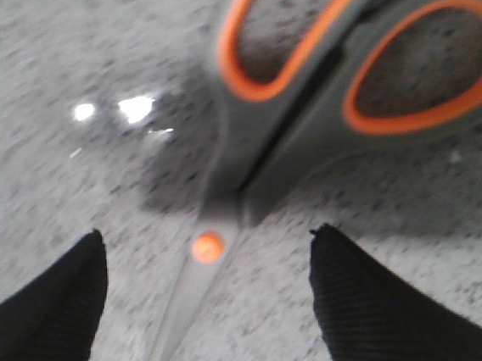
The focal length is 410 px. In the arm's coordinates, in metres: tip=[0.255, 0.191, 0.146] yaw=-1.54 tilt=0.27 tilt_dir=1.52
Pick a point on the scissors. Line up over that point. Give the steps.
Scissors: pixel (294, 107)
Going straight down, the gripper lands at: (237, 211)
Gap right in the image ≈ 0.019 m
Gap up in the image ≈ 0.038 m
Image right, in the arm's axes = (cos(yaw), sin(yaw)) = (cos(-1.54), sin(-1.54)) = (0.031, -1.000)
Image up, in the arm's axes = (-sin(yaw), cos(yaw)) = (1.000, 0.031)
Move = gap right · image right + gap up · image up = 0.019 · (0.031, -1.000) + 0.038 · (1.000, 0.031) = (0.039, -0.018) m
New position = tip + move = (0.255, 0.191) + (0.039, -0.018) = (0.294, 0.173) m
Length of the move = √(0.039² + (-0.018)²) = 0.043 m
Already lined up (within 0.02 m)? 0.043 ≥ 0.02, so no
